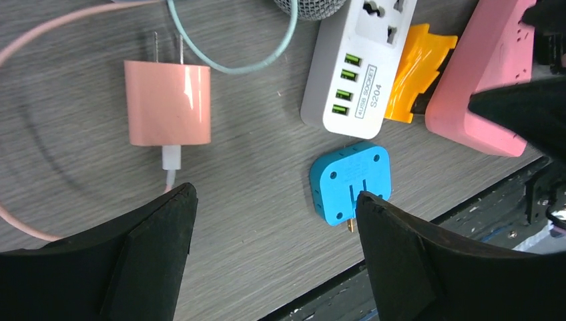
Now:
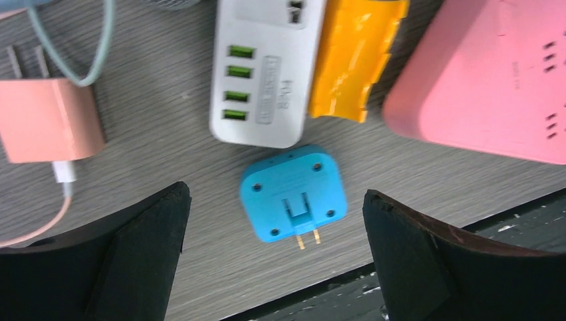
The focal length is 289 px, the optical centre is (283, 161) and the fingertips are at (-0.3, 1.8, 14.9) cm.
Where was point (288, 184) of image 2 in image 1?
[355, 172]
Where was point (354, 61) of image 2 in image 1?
[415, 75]
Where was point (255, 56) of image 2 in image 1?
[361, 64]
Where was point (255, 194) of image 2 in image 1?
[331, 181]
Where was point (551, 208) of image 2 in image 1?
[497, 193]
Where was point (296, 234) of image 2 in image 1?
[352, 217]
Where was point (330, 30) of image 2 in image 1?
[408, 51]
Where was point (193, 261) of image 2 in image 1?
[257, 252]
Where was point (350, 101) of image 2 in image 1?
[402, 106]
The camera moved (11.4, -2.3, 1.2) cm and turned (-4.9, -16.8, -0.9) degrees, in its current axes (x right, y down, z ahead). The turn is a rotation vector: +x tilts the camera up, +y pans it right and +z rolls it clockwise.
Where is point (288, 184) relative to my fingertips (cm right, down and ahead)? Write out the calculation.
In image 1: (355, 172)
Lens distortion: small
Corrected for the turn = (355, 172) rotated by (4.9, 16.8, 0.9) degrees = (455, 149)
Disparity in x = 455 - 288 = 167 px
Pixels from centre = 455 - 283 = 172 px
Depth = (focal length * move right - pixels from centre * move ahead) / disparity = (289 * 11.4 - 172 * 1.2) / 167 = (3294.6 - 206.4) / 167 = 3088.2 / 167 = 18.5 cm
Right of the camera = (x - centre x) * depth / focal length = (288 - 283) * 18.5 / 289 = 0.3 cm
Down from the camera = (y - centre y) * depth / focal length = (184 - 161) * 18.5 / 289 = 1.5 cm
From the fingertips = (right, down, depth) - fingertips = (0.3, 1.5, 18.5) - (-0.3, 1.8, 14.9) = (0.6, -0.3, 3.6) cm
Would closing now pinch that exact spot? no
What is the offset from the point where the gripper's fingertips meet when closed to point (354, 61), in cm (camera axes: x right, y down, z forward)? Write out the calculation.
In image 1: (415, 75)
Lens distortion: small
Corrected for the turn = (415, 75) rotated by (4.9, 16.8, 0.9) degrees = (547, 28)
Disparity in x = 547 - 354 = 193 px
Pixels from centre = 547 - 283 = 264 px
Depth = (focal length * move right - pixels from centre * move ahead) / disparity = (289 * 11.4 - 264 * 1.2) / 193 = (3294.6 - 316.8) / 193 = 2977.8 / 193 = 15.4 cm
Right of the camera = (x - centre x) * depth / focal length = (354 - 283) * 15.4 / 289 = 3.8 cm
Down from the camera = (y - centre y) * depth / focal length = (61 - 161) * 15.4 / 289 = -5.3 cm
From the fingertips = (right, down, depth) - fingertips = (3.8, -5.3, 15.4) - (-0.3, 1.8, 14.9) = (4.1, -7.1, 0.5) cm
Would closing now pinch that exact spot? no
